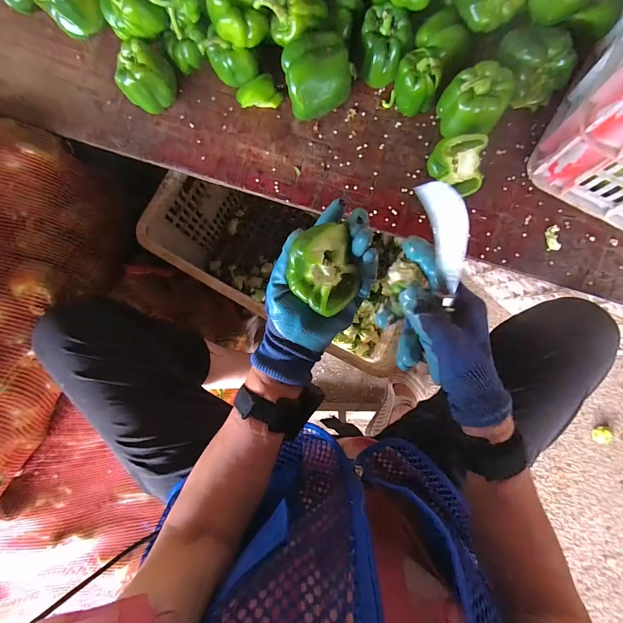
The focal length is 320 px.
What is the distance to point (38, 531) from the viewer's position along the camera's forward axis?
1.754 ft

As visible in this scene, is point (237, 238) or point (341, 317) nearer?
point (341, 317)

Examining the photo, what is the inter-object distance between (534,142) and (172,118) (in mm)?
549

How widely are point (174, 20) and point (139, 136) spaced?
0.540 ft

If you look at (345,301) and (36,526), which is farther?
(36,526)

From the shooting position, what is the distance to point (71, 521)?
0.552m

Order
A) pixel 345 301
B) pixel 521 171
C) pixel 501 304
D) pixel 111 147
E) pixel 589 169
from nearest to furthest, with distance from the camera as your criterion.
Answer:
pixel 345 301
pixel 589 169
pixel 521 171
pixel 111 147
pixel 501 304

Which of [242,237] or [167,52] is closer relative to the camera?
[167,52]

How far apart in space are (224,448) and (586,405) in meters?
0.858

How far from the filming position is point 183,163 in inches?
19.80

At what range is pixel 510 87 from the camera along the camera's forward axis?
1.309ft

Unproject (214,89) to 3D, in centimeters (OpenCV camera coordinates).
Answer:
(-15.3, -35.2, 50.9)

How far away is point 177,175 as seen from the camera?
0.583 m

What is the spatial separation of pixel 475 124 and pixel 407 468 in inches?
17.70

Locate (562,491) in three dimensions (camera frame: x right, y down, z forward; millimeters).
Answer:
(572, 410, 734)

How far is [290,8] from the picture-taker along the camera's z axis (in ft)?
1.364

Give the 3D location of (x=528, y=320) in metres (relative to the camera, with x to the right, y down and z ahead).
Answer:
(0.329, 0.014, 0.487)

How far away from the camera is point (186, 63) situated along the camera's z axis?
1.572ft

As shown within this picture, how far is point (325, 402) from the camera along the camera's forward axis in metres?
0.790

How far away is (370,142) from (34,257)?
539 millimetres

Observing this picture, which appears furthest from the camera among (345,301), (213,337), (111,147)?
(213,337)

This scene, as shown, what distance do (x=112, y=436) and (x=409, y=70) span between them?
0.614 metres

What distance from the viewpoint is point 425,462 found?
394 mm
